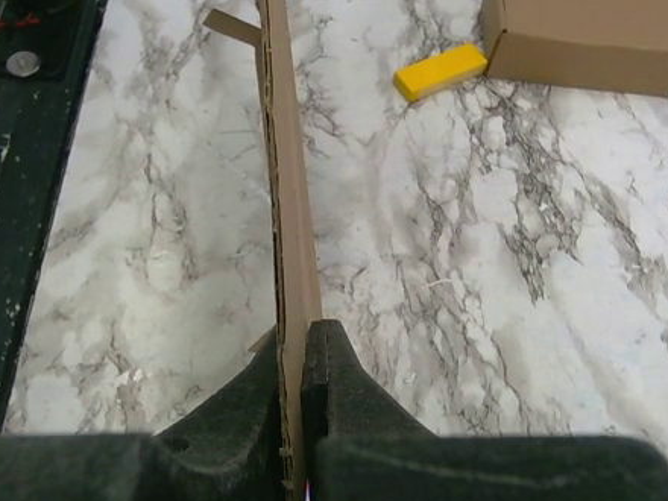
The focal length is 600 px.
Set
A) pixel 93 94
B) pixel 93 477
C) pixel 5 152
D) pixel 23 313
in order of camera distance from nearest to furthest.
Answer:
1. pixel 93 477
2. pixel 23 313
3. pixel 5 152
4. pixel 93 94

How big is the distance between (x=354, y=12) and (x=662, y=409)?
0.447 metres

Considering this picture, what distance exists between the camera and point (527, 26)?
52.9cm

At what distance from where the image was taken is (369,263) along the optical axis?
18.36 inches

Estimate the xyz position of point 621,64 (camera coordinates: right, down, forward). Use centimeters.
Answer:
(26.3, -17.0, 54.3)

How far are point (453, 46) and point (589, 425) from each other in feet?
1.210

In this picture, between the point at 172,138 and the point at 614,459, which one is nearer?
the point at 614,459

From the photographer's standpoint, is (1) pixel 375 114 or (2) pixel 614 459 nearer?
(2) pixel 614 459

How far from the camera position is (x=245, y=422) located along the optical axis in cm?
8.3

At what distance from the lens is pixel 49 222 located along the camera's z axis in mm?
471

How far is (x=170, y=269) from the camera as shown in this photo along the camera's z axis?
1.486 ft

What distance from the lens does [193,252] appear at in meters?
0.461

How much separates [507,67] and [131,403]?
1.418 ft

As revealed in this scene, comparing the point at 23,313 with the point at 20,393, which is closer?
the point at 20,393

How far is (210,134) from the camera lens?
0.515 metres

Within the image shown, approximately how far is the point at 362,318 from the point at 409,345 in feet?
0.131

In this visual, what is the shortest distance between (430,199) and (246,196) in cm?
15.1

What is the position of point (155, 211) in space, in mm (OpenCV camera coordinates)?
(-142, -31, 476)

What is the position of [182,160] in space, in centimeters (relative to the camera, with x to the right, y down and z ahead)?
(-12.6, -7.6, 50.1)

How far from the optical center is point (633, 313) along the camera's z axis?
0.461 m

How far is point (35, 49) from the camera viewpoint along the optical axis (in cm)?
54.0

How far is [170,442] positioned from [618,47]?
56.7cm

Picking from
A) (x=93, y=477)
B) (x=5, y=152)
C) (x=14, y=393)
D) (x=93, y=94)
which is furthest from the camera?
(x=93, y=94)
